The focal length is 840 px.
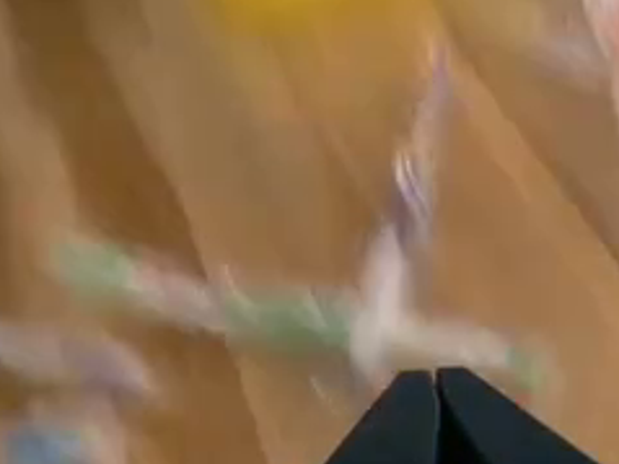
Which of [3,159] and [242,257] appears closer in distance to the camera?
[242,257]

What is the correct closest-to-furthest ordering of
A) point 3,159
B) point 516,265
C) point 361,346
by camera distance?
point 361,346 < point 516,265 < point 3,159

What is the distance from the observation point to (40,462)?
0.281 metres

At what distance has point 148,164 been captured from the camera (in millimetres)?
370

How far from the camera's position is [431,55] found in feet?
1.326

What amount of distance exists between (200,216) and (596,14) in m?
0.203

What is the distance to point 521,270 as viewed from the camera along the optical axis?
0.318m

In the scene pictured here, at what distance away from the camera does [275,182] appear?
1.175ft

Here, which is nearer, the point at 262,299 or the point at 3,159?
the point at 262,299

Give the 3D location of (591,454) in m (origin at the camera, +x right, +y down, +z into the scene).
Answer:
(0.093, 0.073, 0.268)

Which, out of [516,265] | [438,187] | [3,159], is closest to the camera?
[516,265]

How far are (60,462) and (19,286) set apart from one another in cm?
8.1

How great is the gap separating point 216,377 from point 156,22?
21.5 centimetres

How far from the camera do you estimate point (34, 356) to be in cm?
30.9

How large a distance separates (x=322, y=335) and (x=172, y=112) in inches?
5.63

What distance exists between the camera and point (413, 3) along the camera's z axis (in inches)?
17.04

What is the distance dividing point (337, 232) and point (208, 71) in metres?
0.120

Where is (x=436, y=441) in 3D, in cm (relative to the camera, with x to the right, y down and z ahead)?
(1.2, 2.0, 8.1)

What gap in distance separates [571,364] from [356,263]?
0.089 metres

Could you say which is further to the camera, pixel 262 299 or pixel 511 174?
pixel 511 174

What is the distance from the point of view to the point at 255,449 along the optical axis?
0.280 m

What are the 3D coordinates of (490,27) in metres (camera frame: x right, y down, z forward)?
(0.089, -0.100, 0.406)

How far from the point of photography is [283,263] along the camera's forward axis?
33.0 cm
